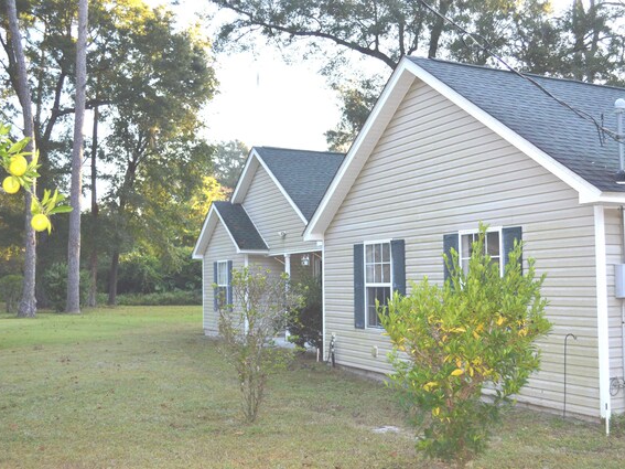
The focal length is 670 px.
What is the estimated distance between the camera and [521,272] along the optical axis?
8547mm

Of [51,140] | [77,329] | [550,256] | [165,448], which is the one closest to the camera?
[165,448]

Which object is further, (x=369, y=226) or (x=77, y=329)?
(x=77, y=329)

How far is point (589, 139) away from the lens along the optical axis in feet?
28.8

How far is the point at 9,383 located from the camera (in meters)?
11.3

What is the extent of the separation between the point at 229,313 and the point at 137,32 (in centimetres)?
2939

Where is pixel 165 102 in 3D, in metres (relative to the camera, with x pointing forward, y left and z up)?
(33.85, 7.40, 6.68)

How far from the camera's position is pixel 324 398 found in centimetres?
966

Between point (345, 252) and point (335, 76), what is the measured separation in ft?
52.9

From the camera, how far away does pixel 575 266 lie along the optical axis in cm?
780

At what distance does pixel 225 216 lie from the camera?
19.1m

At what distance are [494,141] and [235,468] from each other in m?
5.50

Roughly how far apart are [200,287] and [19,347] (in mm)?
27011

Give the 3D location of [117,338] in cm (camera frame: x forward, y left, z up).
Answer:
(1940, 564, -300)

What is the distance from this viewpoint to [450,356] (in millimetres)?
4672

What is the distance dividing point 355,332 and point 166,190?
27.1 meters

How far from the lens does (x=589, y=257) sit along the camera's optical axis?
7608 mm

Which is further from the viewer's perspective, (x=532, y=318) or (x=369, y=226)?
(x=369, y=226)

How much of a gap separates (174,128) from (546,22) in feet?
63.1

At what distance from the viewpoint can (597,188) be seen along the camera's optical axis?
7125 mm

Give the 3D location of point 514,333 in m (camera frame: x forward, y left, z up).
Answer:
(4.74, -1.44, -0.71)

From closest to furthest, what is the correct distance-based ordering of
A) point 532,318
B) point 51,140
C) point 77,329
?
1. point 532,318
2. point 77,329
3. point 51,140

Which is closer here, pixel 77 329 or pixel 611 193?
pixel 611 193
